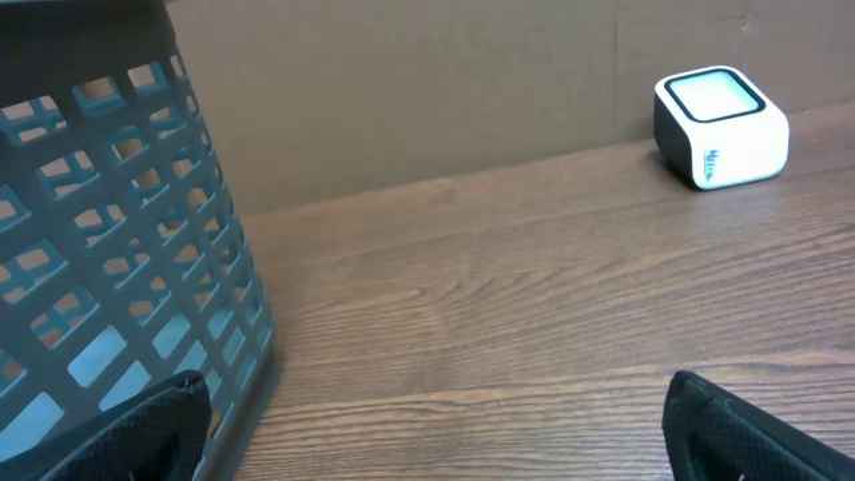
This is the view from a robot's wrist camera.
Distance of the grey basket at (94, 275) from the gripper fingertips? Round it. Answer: Measured at the fingertips, my distance to the grey basket at (94, 275) is 0.18 m.
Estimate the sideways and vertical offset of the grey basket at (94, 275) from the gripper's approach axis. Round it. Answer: The sideways and vertical offset from the gripper's axis to the grey basket at (94, 275) is 0.15 m left and 0.03 m down.
